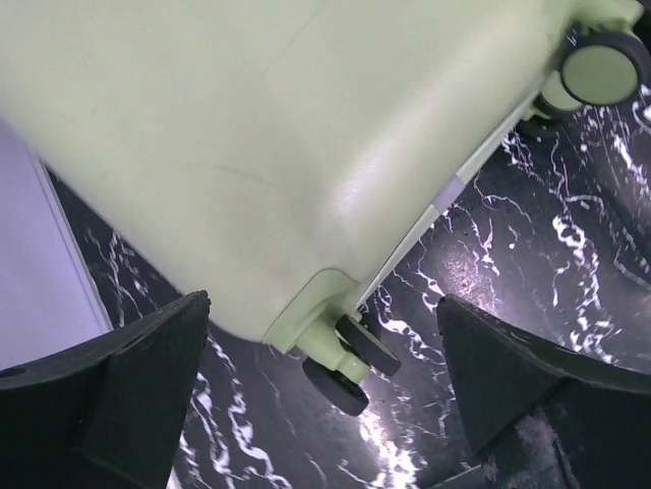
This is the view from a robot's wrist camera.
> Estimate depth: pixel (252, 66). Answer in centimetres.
Approx. 25.2 centimetres
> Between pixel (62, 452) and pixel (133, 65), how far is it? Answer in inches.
Approx. 10.5 inches
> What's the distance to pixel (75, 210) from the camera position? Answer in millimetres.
Approx. 516 millimetres
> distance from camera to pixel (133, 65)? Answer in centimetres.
Approx. 26.4 centimetres
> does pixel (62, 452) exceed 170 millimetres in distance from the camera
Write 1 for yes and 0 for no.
0
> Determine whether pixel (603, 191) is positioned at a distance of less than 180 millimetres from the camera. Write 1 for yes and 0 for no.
0
